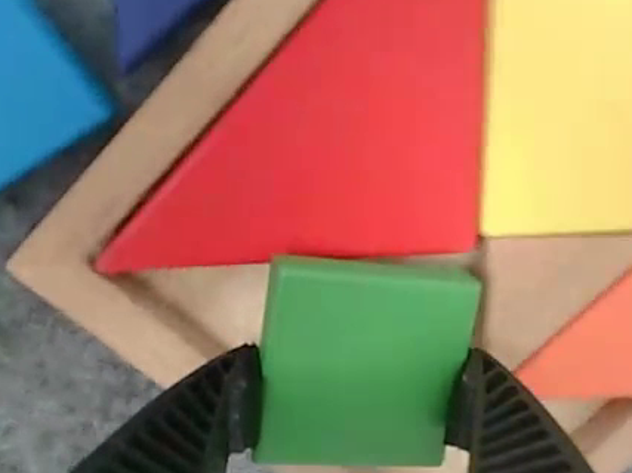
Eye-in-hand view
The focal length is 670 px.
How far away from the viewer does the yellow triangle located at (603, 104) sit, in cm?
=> 12.2
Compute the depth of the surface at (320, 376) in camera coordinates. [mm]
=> 122
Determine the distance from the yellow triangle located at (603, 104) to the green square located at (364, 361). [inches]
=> 2.5
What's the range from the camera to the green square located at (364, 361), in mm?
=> 122
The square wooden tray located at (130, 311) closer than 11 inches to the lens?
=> yep
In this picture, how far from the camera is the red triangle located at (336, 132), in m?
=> 0.119
